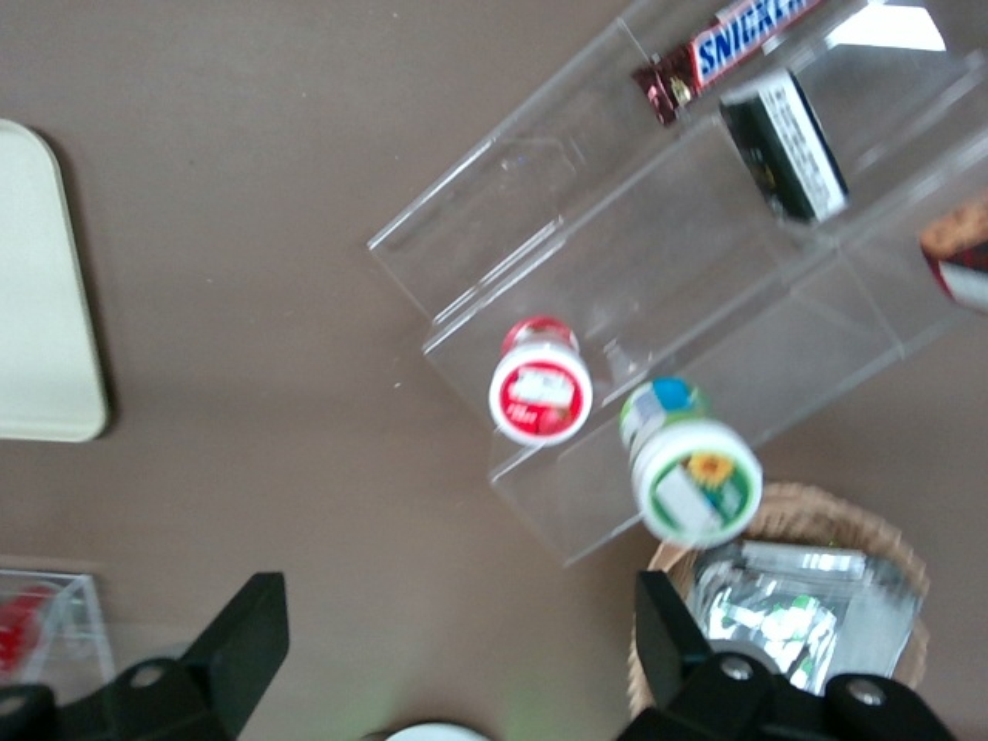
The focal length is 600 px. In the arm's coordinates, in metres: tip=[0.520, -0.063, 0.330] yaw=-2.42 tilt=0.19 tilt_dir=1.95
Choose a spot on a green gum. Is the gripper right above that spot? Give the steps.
Green gum: at (695, 471)
Where the gripper would land: (504, 374)
Error right in the picture ≈ 0.087 m
Error up in the picture ≈ -0.024 m
Picture right, in the arm's axes = (cos(yaw), sin(yaw)) = (cos(-2.42), sin(-2.42)) = (-0.751, -0.661)
Picture up, in the arm's axes = (-sin(yaw), cos(yaw)) = (0.661, -0.751)
Move = error right × picture right + error up × picture up = 0.087 × (-0.751, -0.661) + (-0.024) × (0.661, -0.751) = (-0.081, -0.039) m
Target = tip + move = (0.520, -0.063) + (-0.081, -0.039) = (0.439, -0.102) m
Length of the move = √((-0.081)² + (-0.039)²) = 0.090 m
Lined up (within 0.02 m)? 0.090 ≥ 0.02, so no
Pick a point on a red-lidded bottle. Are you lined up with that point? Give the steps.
Red-lidded bottle: at (539, 388)
Where the gripper would land: (504, 374)
Error right in the picture ≈ 0.019 m
Error up in the picture ≈ -0.007 m
Picture right, in the arm's axes = (cos(yaw), sin(yaw)) = (cos(-2.42), sin(-2.42)) = (-0.751, -0.661)
Picture up, in the arm's axes = (-sin(yaw), cos(yaw)) = (0.661, -0.751)
Move = error right × picture right + error up × picture up = 0.019 × (-0.751, -0.661) + (-0.007) × (0.661, -0.751) = (-0.019, -0.007) m
Target = tip + move = (0.520, -0.063) + (-0.019, -0.007) = (0.501, -0.070) m
Length of the move = √((-0.019)² + (-0.007)²) = 0.02025 m
Lined up (within 0.02 m)? 0.02025 ≥ 0.02, so no
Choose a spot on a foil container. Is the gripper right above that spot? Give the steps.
Foil container: at (803, 610)
Where the gripper would land: (504, 374)
Error right in the picture ≈ 0.230 m
Error up in the picture ≈ -0.237 m
Picture right, in the arm's axes = (cos(yaw), sin(yaw)) = (cos(-2.42), sin(-2.42)) = (-0.751, -0.661)
Picture up, in the arm's axes = (-sin(yaw), cos(yaw)) = (0.661, -0.751)
Move = error right × picture right + error up × picture up = 0.230 × (-0.751, -0.661) + (-0.237) × (0.661, -0.751) = (-0.329, 0.026) m
Target = tip + move = (0.520, -0.063) + (-0.329, 0.026) = (0.191, -0.037) m
Length of the move = √((-0.329)² + 0.026²) = 0.330 m
Lined up (within 0.02 m)? 0.330 ≥ 0.02, so no
